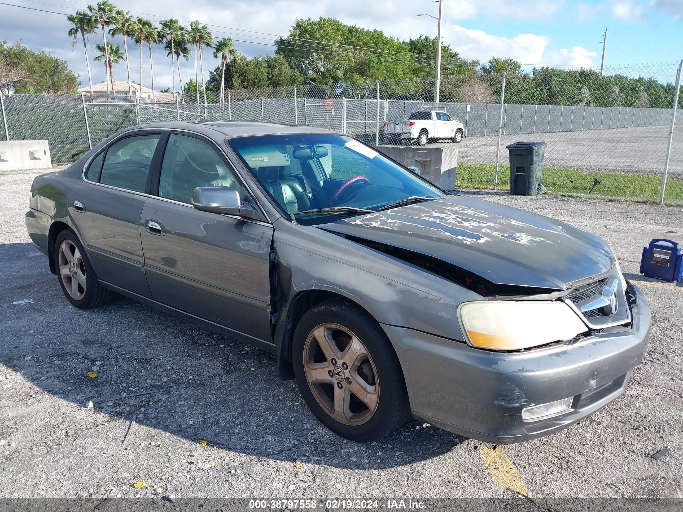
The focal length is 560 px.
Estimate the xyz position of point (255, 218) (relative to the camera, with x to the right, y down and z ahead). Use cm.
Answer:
(-50, -22, 332)

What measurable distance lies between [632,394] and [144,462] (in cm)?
286

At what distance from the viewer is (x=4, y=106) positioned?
727 inches

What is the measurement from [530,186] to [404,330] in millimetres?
9805

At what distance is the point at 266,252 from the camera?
322 centimetres

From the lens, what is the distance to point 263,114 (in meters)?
21.3

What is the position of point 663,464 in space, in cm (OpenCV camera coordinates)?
(159, 103, 279)

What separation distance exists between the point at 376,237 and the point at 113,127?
20.7m

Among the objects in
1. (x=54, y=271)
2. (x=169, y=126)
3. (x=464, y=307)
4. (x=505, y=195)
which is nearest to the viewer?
(x=464, y=307)

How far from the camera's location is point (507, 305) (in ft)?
8.22

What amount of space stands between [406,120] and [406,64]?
5380cm

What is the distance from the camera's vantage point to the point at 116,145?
15.1ft

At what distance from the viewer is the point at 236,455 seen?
289 cm

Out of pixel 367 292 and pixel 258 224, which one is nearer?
pixel 367 292

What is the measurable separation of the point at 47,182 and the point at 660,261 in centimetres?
602

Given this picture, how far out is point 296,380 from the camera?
10.8ft

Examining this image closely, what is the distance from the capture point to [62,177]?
196 inches

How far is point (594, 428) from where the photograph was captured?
312 centimetres

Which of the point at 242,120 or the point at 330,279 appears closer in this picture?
the point at 330,279

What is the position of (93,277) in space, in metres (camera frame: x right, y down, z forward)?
(-2.08, 0.18, 4.73)

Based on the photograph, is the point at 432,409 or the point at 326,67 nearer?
the point at 432,409

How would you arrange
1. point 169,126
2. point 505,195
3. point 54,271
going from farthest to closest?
point 505,195
point 54,271
point 169,126

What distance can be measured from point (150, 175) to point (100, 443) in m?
1.92
